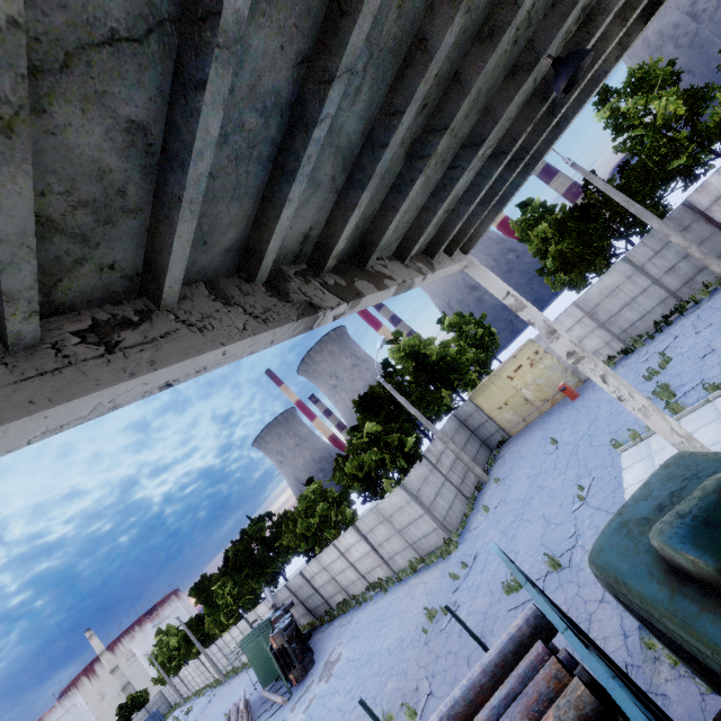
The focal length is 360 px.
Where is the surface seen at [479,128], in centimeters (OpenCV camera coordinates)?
(173, -336, 523)

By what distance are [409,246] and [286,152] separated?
139 inches

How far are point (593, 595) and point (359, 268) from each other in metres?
9.48

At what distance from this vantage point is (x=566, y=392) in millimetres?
19906

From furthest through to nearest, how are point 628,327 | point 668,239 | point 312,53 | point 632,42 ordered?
point 628,327, point 668,239, point 632,42, point 312,53

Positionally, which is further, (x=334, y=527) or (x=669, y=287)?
(x=334, y=527)

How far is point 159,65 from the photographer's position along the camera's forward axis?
2.01m

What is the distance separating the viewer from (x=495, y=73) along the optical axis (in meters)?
4.68

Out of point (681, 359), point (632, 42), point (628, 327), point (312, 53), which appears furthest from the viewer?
point (628, 327)

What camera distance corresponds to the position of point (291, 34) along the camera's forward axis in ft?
8.27

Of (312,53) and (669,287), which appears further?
(669,287)

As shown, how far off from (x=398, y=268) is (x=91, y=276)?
4.57 meters

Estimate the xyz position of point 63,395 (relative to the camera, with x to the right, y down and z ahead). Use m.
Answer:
(-1.79, 0.21, 2.17)

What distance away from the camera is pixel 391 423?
23.7 m

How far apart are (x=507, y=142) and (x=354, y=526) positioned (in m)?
21.6

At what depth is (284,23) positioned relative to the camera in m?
2.42

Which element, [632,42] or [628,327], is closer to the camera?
[632,42]

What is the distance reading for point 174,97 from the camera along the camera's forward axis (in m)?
2.15

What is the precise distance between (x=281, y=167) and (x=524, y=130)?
488 centimetres

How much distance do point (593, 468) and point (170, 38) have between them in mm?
15547

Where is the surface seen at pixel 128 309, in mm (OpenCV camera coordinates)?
(-1824, -404, 2840)

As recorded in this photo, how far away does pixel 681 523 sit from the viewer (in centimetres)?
284

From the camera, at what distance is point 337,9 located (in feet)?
8.41
